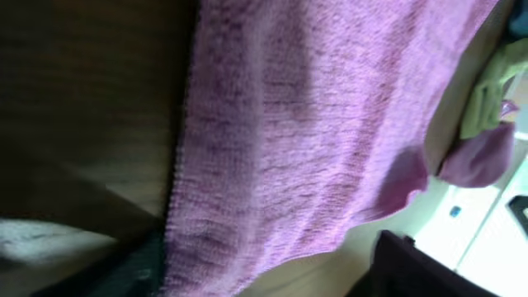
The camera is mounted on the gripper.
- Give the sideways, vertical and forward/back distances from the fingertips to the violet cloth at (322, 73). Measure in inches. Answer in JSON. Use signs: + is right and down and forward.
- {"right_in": 1.0, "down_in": -2.0, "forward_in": 1.8}
